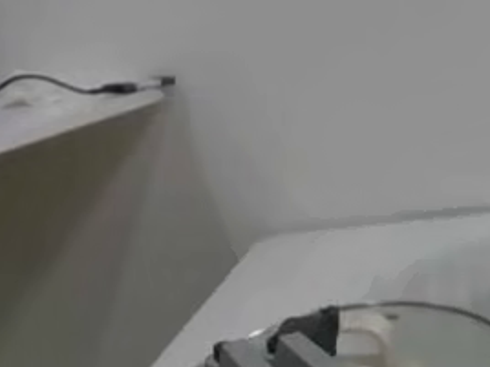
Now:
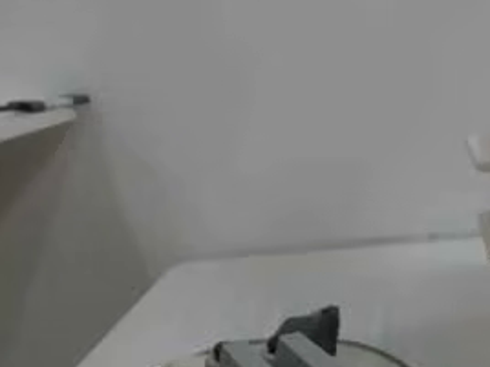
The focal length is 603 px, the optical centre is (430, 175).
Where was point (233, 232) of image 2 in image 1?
[314, 206]
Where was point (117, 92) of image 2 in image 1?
[201, 72]
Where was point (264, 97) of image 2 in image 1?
[340, 72]
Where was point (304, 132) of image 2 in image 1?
[380, 105]
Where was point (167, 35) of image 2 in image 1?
[246, 14]
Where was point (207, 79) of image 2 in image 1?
[285, 56]
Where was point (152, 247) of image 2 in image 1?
[238, 222]
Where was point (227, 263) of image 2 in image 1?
[310, 236]
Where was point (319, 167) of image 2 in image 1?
[396, 139]
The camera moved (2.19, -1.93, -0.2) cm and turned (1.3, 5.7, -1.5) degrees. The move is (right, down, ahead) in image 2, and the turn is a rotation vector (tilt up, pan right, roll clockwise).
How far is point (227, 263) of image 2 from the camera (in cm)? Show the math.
Same point in image 1: (310, 236)
Lens distortion: small
With the camera's turn undone = (310, 236) rotated by (-1.3, -5.7, 1.5) degrees = (244, 248)
Parallax in x = 244 − 227 = 17 px
Pixels from centre = 244 − 430 = -186 px
Depth = (focal length × move right − pixels from centre × move ahead) / parallax = (603 × 2.19 − (-186) × (-0.2)) / 17 = (1320.57 − 37.2) / 17 = 1283.37 / 17 = 75.5 cm
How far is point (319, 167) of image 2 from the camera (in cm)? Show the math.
Same point in image 1: (396, 139)
Lens distortion: small
With the camera's turn undone = (396, 139) rotated by (-1.3, -5.7, 1.5) degrees = (336, 151)
Parallax in x = 336 − 319 = 17 px
Pixels from centre = 336 − 430 = -94 px
Depth = (focal length × move right − pixels from centre × move ahead) / parallax = (603 × 2.19 − (-94) × (-0.2)) / 17 = (1320.57 − 18.8) / 17 = 1301.77 / 17 = 76.6 cm
